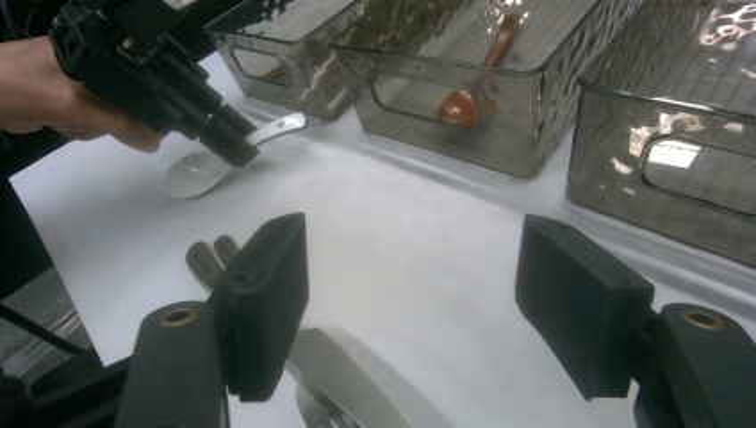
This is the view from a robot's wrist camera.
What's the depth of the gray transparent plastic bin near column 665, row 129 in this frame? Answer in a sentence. Seen from the camera, the gray transparent plastic bin near column 665, row 129 lies at a depth of 15.5 cm.
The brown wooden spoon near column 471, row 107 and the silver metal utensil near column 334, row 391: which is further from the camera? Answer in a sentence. Between the brown wooden spoon near column 471, row 107 and the silver metal utensil near column 334, row 391, the more distant from the lens is the brown wooden spoon.
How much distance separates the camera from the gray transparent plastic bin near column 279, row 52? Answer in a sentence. As far as I can tell, the gray transparent plastic bin near column 279, row 52 is 31.2 cm from the camera.
